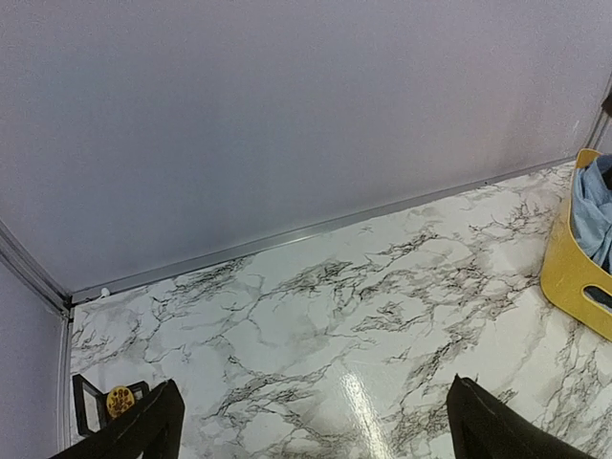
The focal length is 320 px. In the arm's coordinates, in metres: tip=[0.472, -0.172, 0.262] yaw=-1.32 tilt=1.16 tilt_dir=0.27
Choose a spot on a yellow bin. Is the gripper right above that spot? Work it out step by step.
Yellow bin: pixel (568, 272)
Where the gripper would land: (328, 451)
Gap right in the image ≈ 0.309 m
Gap up in the image ≈ 0.151 m
Image right, in the arm's axes = (cos(yaw), sin(yaw)) = (cos(-1.32), sin(-1.32)) = (0.248, -0.969)
Image up, in the arm's axes = (-sin(yaw), cos(yaw)) = (0.969, 0.248)
Move = gap right * image right + gap up * image up = 0.309 * (0.248, -0.969) + 0.151 * (0.969, 0.248) = (0.223, -0.262) m
Target = tip + move = (0.472, -0.172) + (0.223, -0.262) = (0.695, -0.434) m
Length of the move = sqrt(0.223^2 + (-0.262)^2) = 0.344 m
Lined up (within 0.02 m)? 0.344 >= 0.02, so no
